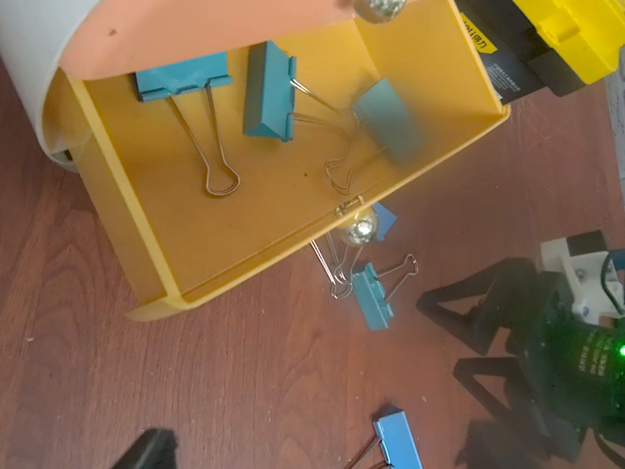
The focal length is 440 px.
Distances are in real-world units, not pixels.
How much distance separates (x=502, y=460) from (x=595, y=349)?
0.242 metres

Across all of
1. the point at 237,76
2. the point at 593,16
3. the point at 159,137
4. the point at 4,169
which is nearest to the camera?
the point at 159,137

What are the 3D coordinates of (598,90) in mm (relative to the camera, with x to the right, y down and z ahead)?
(487, -230, 712)

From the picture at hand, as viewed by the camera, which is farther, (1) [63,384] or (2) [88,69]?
(1) [63,384]

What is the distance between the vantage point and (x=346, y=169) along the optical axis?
0.908 ft

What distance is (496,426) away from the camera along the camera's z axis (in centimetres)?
46.2

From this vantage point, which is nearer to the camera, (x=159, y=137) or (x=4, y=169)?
(x=159, y=137)

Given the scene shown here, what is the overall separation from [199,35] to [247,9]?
0.71 inches

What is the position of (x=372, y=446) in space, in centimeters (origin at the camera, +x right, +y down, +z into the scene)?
(5.0, 16.1, 38.0)

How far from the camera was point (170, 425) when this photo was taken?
30.6 centimetres

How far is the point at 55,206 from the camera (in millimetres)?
286

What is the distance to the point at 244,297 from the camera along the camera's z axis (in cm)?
34.4

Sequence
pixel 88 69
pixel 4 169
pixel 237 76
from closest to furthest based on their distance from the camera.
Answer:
1. pixel 88 69
2. pixel 237 76
3. pixel 4 169

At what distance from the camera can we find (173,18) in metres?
0.127

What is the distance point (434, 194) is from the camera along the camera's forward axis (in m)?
0.464

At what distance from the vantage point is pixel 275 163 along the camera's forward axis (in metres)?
0.253

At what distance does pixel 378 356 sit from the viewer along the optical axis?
0.398 meters

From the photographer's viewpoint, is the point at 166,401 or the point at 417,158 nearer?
the point at 417,158

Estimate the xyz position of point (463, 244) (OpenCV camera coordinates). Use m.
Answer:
(0.163, 0.009, 0.475)

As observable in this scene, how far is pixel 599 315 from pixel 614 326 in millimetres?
10

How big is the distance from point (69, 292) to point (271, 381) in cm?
15.2

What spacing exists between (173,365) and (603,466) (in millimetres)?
526

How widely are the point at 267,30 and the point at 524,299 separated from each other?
25.0 centimetres
